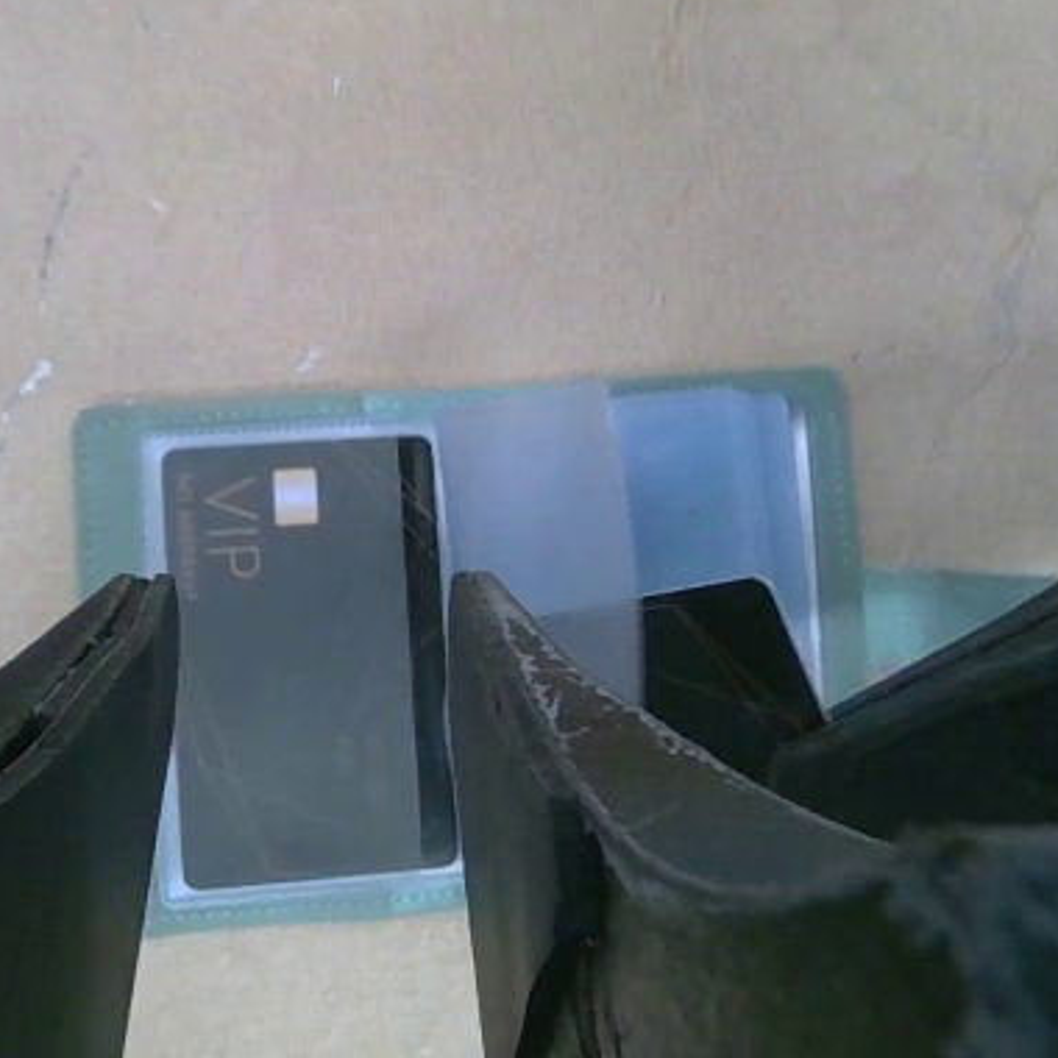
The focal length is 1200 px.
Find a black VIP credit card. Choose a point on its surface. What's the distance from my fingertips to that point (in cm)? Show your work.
Where the fingertips would meet: pixel (308, 604), depth ≈ 14.8 cm
Black VIP credit card: pixel (302, 655), depth ≈ 23.6 cm
Forward = object depth - fingertip depth = 23.6 - 14.8 = 8.8 cm
Right of the fingertips ≈ -0.6 cm
Down from the fingertips ≈ 2.5 cm
Distance = sqrt(forward^2 + right^2 + down^2) = sqrt(8.8^2 + (-0.6)^2 + 2.5^2) = 9.2 cm
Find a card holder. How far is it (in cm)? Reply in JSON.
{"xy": [115, 452], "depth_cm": 24.3}
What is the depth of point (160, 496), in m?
0.242
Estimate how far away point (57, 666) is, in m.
0.107
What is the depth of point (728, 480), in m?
0.242
